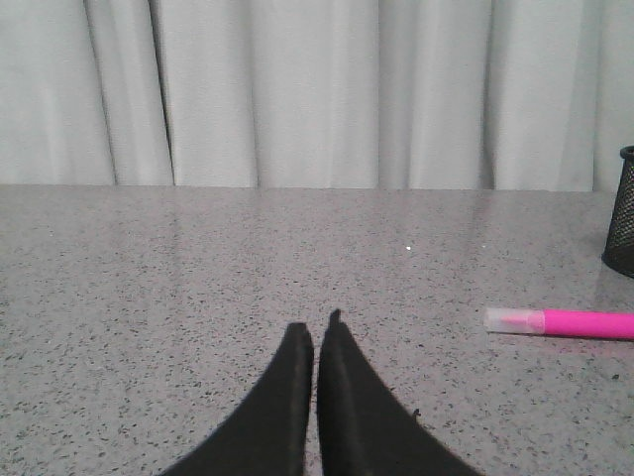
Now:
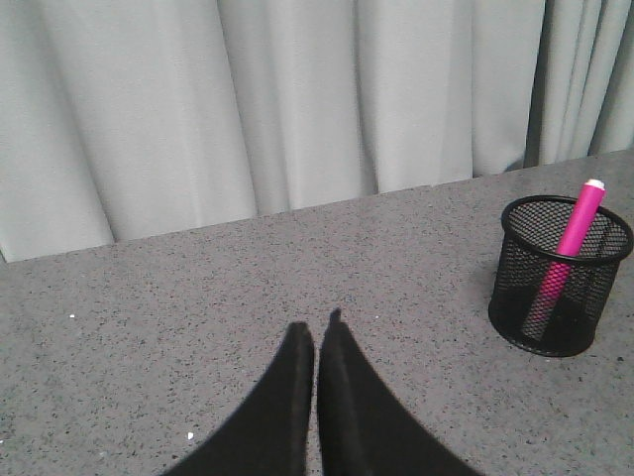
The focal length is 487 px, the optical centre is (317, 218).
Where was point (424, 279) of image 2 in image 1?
[534, 235]
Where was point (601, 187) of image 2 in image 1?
out of view
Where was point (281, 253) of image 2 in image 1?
[397, 208]
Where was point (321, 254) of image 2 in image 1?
[434, 212]
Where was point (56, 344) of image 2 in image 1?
[208, 226]
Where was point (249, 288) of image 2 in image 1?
[366, 220]
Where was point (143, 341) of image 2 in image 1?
[275, 233]
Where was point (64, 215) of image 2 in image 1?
[227, 154]
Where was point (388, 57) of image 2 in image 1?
[517, 58]
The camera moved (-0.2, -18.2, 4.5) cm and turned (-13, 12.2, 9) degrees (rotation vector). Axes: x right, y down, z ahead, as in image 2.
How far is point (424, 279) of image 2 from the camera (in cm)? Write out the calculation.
Same point in image 1: (534, 235)
Lens distortion: small
Without the rotation = (534, 235) rotated by (13, -12.2, -9) degrees = (414, 101)
Disparity in y = 101 − 279 = -178 px
Pixels from centre = 101 − 218 = -117 px
Depth = (focal length × move down − pixels from centre × move ahead) / disparity = (487 × (-18.2) − (-117) × 4.5) / (-178) = (-8863.4 − (-526.5)) / (-178) = -8336.9 / (-178) = 46.8 cm
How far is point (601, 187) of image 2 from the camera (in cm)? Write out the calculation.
Same point in image 1: out of view, so can't triangulate
Estimated depth ≈ 36.2 cm
